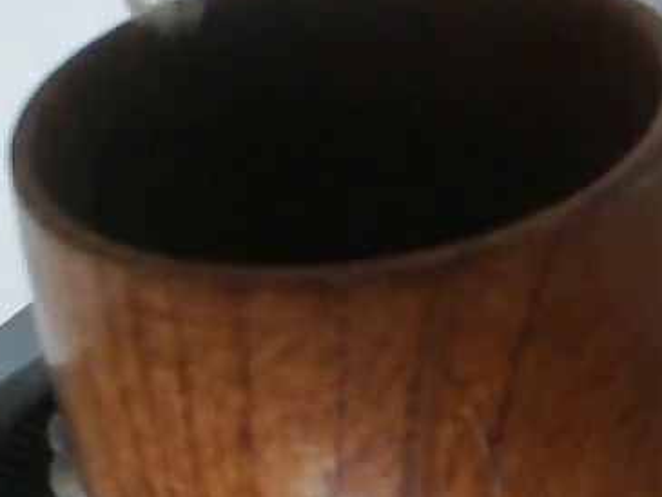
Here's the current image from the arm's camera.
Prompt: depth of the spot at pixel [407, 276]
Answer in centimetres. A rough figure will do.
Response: 7 centimetres

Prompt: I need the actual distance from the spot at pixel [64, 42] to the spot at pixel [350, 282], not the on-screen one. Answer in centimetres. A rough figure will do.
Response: 22 centimetres

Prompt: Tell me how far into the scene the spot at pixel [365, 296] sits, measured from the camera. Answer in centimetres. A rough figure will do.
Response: 7 centimetres

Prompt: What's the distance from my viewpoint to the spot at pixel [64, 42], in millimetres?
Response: 258 millimetres

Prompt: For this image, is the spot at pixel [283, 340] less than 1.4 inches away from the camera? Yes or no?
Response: no

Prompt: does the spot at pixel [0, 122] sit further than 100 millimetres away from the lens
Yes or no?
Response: yes

